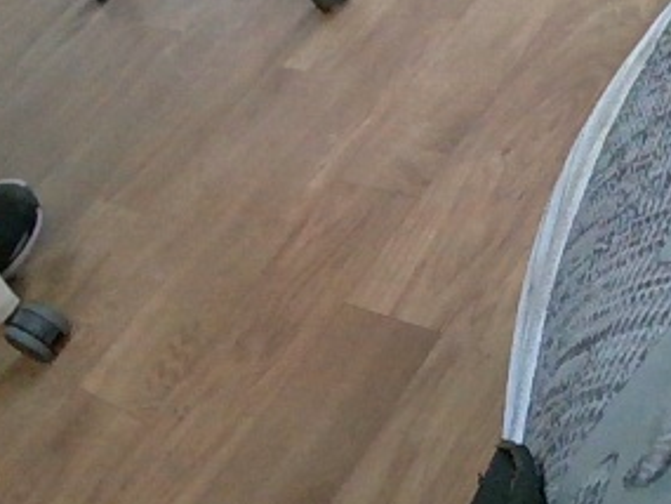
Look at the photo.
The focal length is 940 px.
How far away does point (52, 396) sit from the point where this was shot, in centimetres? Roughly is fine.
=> 97 cm
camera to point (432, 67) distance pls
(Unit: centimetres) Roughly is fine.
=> 102 cm
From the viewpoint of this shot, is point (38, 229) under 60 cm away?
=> no
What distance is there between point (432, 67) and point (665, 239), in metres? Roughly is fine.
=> 0.94 m
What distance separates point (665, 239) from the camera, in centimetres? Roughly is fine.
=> 10 cm
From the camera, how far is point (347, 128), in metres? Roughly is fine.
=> 1.03 m
